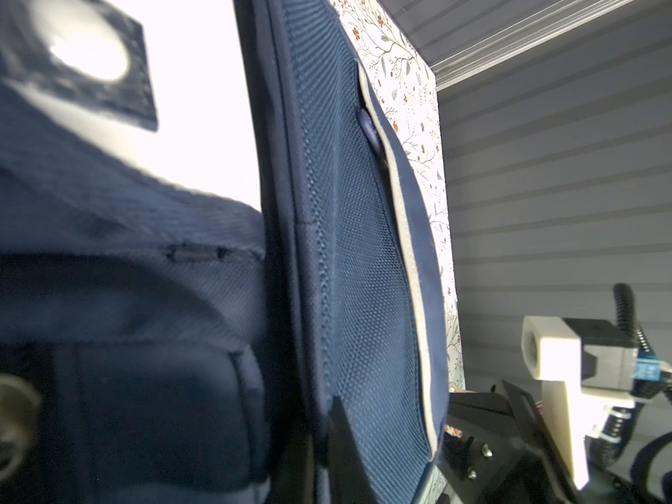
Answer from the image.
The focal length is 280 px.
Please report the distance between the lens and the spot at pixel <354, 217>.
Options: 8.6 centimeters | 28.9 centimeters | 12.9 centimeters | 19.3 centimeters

12.9 centimeters

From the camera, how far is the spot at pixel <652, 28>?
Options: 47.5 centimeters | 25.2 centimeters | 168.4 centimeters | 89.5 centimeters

47.5 centimeters

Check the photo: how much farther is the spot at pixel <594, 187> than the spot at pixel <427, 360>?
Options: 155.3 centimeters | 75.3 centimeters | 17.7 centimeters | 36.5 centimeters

36.5 centimeters

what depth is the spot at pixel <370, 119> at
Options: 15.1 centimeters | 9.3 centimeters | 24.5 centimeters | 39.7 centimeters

15.1 centimeters

